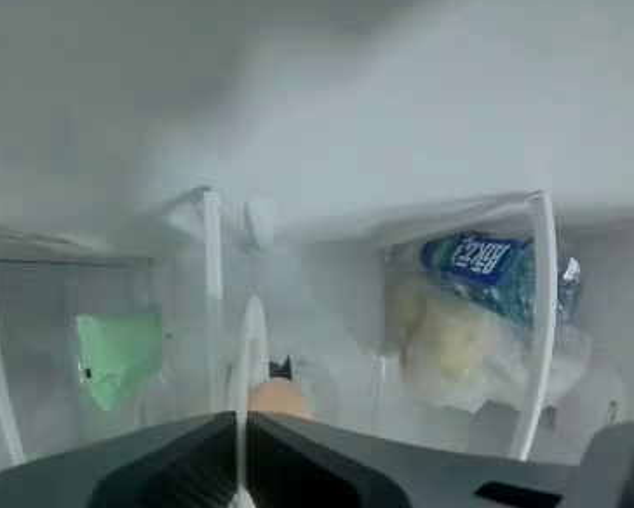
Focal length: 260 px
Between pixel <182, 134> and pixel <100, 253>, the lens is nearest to pixel <182, 134>.
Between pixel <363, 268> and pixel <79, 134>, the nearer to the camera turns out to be pixel <79, 134>.
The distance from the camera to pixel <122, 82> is 4.6 centimeters.
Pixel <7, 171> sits 5.6 centimeters from the camera.
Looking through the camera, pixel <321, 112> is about 7.7 centimeters away.
